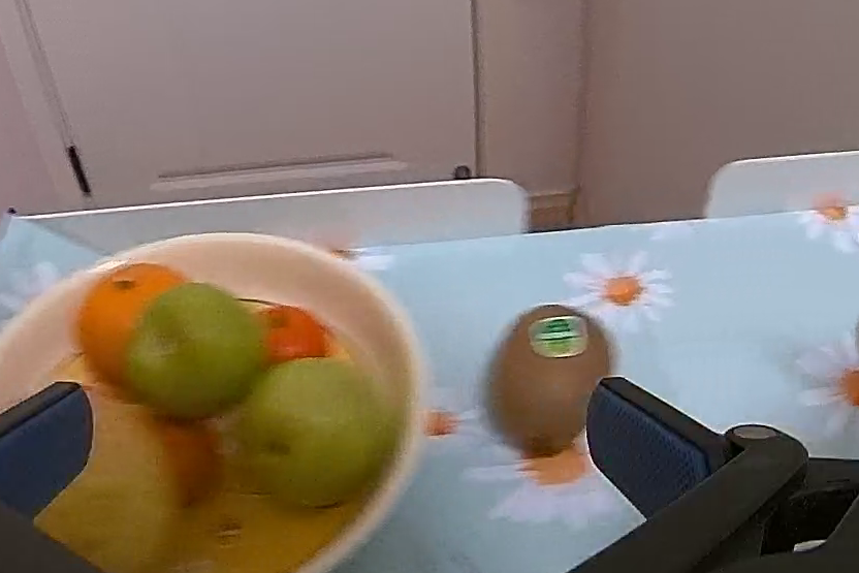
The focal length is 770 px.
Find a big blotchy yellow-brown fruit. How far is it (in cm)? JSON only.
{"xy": [116, 511], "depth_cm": 21.5}
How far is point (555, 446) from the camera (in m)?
0.287
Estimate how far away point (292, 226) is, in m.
0.395
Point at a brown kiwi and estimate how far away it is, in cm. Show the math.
Pixel: (551, 357)
Edge pixels: (513, 444), (577, 313)
Size in pixels = √((577 − 513)² + (444 − 313)²) = 146 px
Physical size ≈ 5.9 cm
Depth = focal length × physical size / size in pixels = 770 × 5.9 / 146 = 31.1 cm
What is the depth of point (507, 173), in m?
1.443
